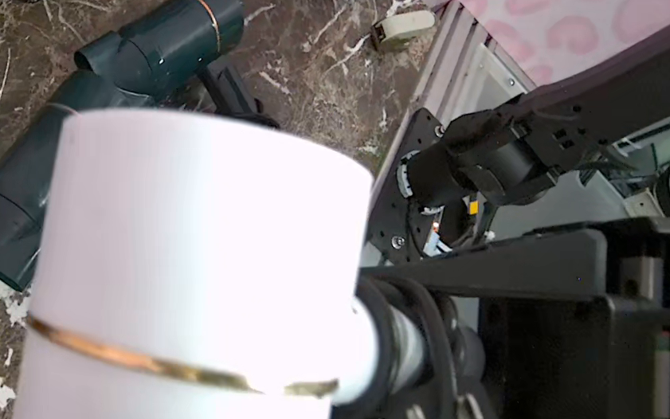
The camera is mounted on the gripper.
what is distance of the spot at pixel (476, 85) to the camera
81.0 cm
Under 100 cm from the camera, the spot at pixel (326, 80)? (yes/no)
Yes
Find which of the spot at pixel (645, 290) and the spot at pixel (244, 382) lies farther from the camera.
The spot at pixel (645, 290)
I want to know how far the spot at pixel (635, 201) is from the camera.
97.1 cm
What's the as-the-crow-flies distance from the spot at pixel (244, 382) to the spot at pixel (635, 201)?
98.5 cm
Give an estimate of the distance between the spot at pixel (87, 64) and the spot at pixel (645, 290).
36.4 cm
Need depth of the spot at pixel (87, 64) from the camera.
39.3 cm
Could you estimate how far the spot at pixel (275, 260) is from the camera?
8.6 cm
